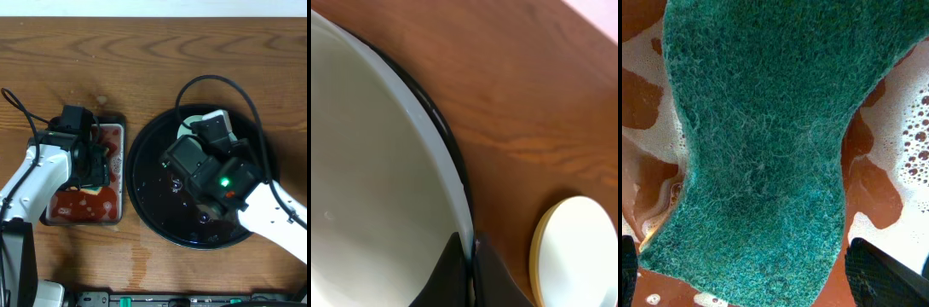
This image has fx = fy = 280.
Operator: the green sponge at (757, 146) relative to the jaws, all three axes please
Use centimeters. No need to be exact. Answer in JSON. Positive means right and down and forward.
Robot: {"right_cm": 1, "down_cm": -4, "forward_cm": 0}
